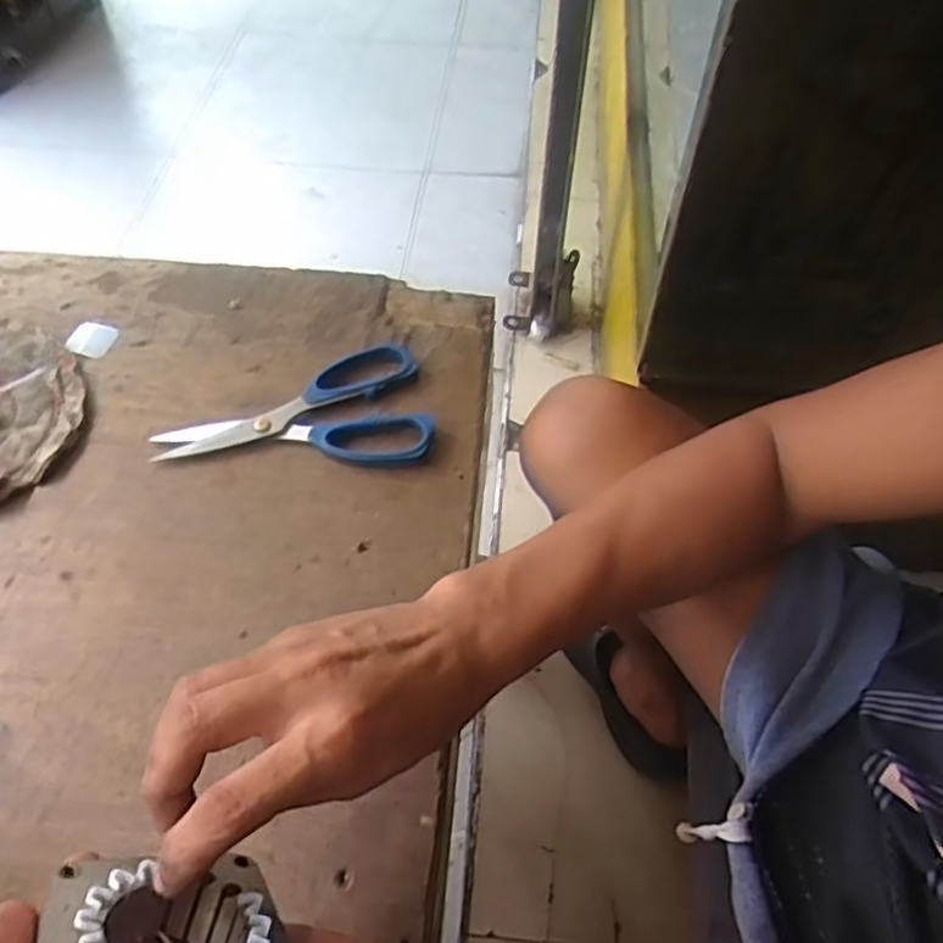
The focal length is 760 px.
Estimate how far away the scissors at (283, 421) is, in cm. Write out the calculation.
Opposite edges: (150, 438), (433, 438)
Physical size across the view ≈ 18.7 cm
Apparent size = 433 − 150 = 283 px
Depth = focal length × physical size ÷ apparent size = 760 × 18.7 ÷ 283 = 50.2 cm
